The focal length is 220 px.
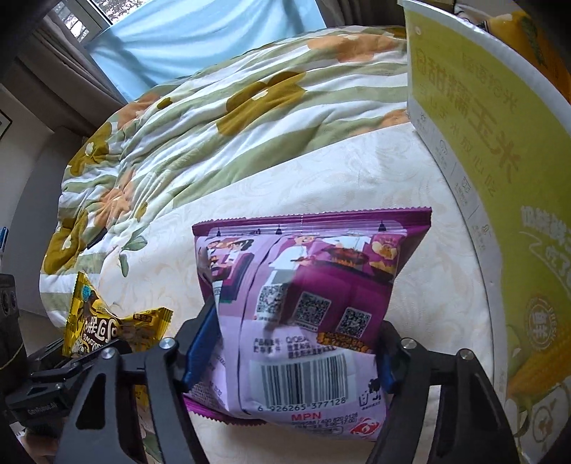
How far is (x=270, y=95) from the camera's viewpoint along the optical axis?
1.488 ft

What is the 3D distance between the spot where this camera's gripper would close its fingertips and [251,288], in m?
0.057

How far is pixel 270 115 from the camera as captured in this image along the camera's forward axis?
1.394ft

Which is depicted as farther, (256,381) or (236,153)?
(236,153)

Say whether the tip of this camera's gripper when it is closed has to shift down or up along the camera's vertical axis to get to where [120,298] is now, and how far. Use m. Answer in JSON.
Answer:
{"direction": "down", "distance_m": 0.027}

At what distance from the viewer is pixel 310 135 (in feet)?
1.289

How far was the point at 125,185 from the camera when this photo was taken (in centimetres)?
58.0

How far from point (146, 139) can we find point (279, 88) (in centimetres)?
49.7

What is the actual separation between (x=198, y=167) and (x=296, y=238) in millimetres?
474

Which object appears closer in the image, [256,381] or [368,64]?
[256,381]

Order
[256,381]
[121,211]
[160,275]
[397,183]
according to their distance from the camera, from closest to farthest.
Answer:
[256,381] < [397,183] < [160,275] < [121,211]

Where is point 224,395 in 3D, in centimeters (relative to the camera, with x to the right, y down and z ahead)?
(-2.3, 5.9, 6.7)

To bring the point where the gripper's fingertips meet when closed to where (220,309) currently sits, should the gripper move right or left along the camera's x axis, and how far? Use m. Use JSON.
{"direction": "left", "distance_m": 0.027}

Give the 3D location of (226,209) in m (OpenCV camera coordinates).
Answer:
(-0.049, -0.028, 0.179)

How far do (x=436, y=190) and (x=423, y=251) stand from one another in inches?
1.92

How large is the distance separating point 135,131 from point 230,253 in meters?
0.904

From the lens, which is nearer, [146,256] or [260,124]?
[146,256]

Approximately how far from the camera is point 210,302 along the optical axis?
93 mm

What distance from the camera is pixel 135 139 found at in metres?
0.612

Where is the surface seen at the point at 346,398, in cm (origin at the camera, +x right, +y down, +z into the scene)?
(2.2, 5.6, 6.2)

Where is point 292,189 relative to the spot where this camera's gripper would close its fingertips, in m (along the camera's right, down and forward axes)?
(0.004, -0.077, 0.036)

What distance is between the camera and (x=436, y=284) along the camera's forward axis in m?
0.116

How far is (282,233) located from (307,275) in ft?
0.081

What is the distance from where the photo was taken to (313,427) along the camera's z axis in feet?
0.204

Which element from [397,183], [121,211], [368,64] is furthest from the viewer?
[121,211]

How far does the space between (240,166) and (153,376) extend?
1.365ft

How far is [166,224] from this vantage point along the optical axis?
19.7 cm
